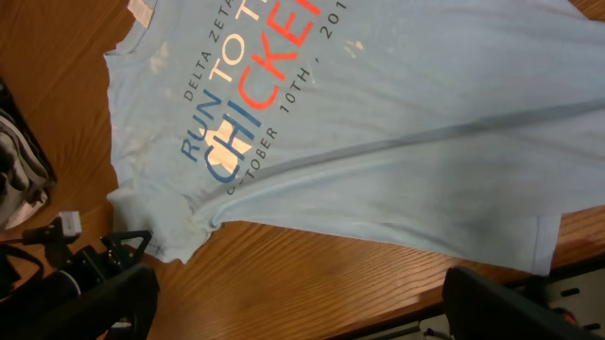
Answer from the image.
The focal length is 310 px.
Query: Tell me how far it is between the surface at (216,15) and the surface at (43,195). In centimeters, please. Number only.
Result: 49.6
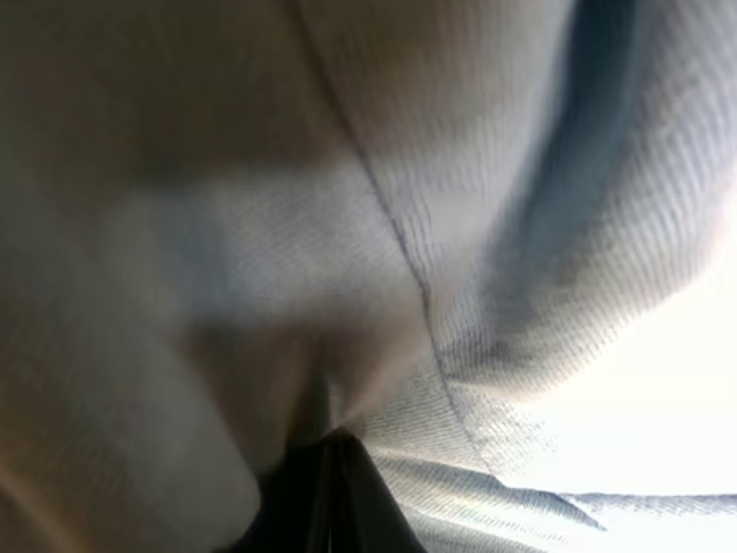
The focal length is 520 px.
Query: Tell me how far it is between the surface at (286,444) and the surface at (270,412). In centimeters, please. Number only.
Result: 0.7
